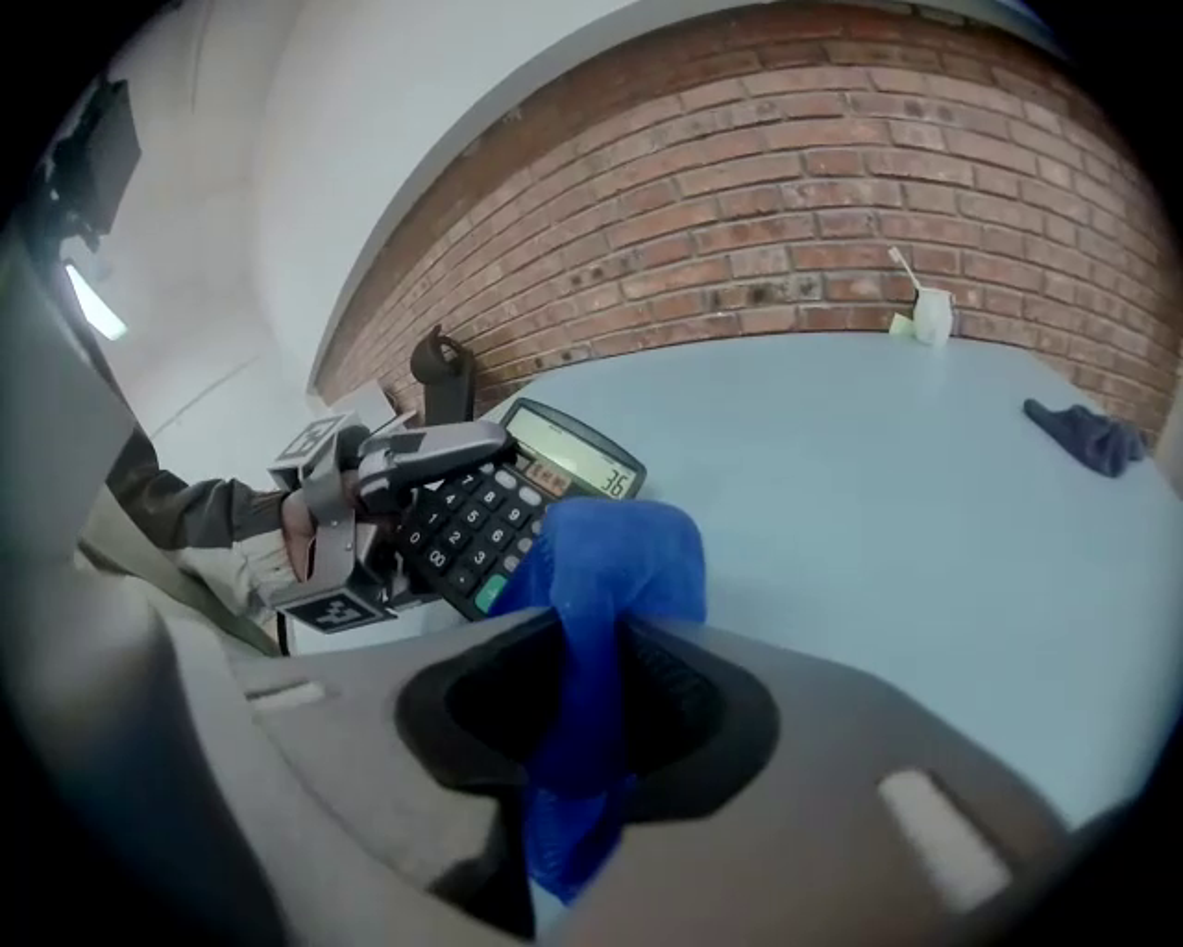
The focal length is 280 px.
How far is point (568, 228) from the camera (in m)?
0.54
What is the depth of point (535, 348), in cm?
80.1
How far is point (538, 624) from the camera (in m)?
0.09
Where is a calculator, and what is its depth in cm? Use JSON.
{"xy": [466, 533], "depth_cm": 16.7}
